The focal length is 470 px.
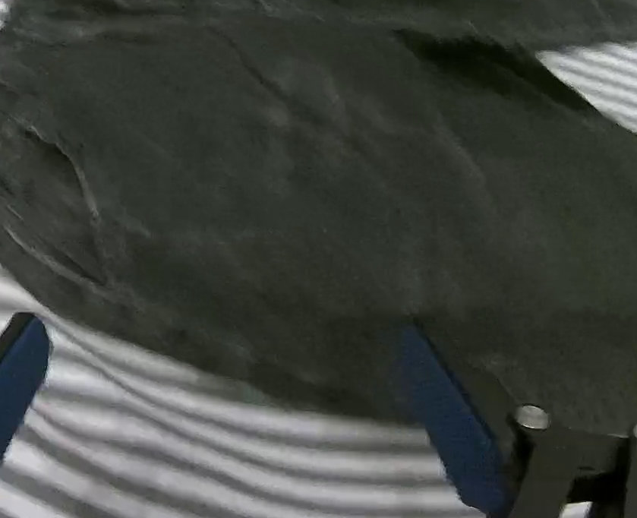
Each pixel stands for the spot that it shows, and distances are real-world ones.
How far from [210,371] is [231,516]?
0.198ft

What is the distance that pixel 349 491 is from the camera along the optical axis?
6.65 inches

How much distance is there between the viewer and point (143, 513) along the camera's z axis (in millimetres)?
149

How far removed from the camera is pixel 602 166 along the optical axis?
24.7 cm

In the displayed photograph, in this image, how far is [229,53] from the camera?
9.03 inches

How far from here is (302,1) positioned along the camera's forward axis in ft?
0.83

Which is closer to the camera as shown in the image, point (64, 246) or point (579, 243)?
point (64, 246)

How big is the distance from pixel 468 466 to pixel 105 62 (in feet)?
0.78

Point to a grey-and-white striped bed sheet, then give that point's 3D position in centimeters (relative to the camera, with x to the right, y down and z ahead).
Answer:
(181,494), at (-4.6, 9.1, 15.6)

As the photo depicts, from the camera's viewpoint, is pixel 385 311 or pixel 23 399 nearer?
pixel 23 399

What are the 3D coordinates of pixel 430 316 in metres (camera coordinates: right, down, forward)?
(0.049, 0.025, 0.198)

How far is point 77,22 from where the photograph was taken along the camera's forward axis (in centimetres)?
22.1

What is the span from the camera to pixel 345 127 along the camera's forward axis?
0.734 ft

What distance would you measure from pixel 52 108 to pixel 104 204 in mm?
63

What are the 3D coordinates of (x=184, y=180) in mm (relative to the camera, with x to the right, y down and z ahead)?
(-60, -35, 200)

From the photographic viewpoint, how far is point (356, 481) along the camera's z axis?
0.17m

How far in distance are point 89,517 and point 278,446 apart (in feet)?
0.26

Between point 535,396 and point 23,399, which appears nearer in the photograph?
point 23,399
